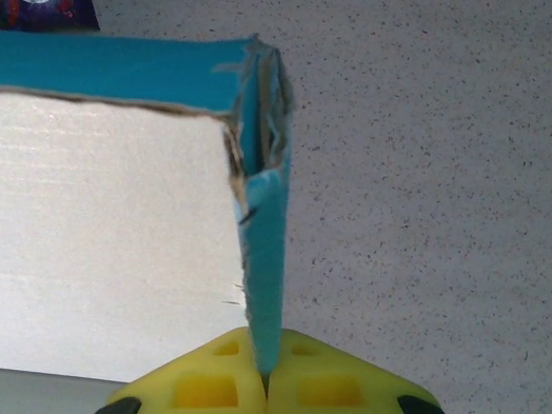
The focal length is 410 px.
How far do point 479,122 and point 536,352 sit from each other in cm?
20.9

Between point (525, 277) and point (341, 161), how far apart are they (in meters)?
0.194

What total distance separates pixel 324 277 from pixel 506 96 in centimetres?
24.5

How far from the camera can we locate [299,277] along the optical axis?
0.344 metres

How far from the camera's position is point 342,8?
38.0 centimetres

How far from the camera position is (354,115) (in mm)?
369

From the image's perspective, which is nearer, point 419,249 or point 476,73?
point 419,249

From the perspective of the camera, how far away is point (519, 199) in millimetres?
381

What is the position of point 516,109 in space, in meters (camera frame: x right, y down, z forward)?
(0.227, -0.093, 0.392)

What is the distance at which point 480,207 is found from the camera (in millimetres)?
375

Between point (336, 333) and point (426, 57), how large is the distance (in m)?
0.264

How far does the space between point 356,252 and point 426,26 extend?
8.85 inches

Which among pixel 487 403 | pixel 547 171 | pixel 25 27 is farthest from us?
pixel 547 171

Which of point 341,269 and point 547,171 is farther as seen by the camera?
point 547,171

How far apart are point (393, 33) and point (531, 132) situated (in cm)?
16.0

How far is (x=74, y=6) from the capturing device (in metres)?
0.330

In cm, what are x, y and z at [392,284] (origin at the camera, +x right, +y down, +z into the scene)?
(9.9, 6.6, 35.5)

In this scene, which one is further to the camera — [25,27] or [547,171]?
[547,171]

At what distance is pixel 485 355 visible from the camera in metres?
0.359

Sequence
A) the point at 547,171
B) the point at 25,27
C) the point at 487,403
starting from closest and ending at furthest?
the point at 25,27 < the point at 487,403 < the point at 547,171

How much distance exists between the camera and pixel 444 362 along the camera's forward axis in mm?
353

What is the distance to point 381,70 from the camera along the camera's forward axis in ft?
1.241

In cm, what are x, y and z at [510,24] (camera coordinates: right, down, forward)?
(22.9, -17.8, 40.3)
